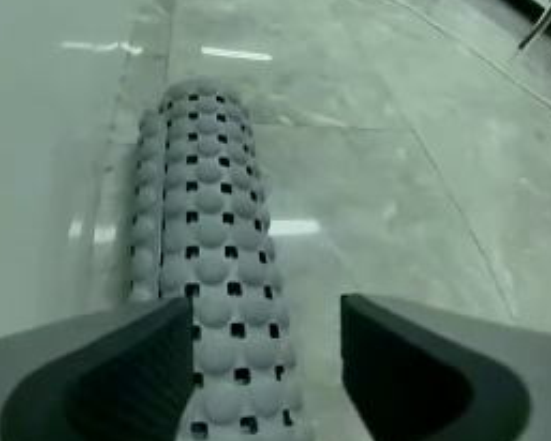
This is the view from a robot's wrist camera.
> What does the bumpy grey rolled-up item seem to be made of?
It seems to be made of flexible plastic or rubber.
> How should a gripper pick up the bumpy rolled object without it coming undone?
Squeeze gently across the whole roll
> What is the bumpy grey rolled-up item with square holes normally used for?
It is normally laid flat in a bath or shower to help stop people slipping.
> At what distance from the camera does the bath mat seen at (206,202) appear (cm)?
Around 23.9 cm.
> Tell me the distance from the viewpoint to the spot at (185,204). Report lengths in cm.
Around 23.7 cm.
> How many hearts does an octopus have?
Three
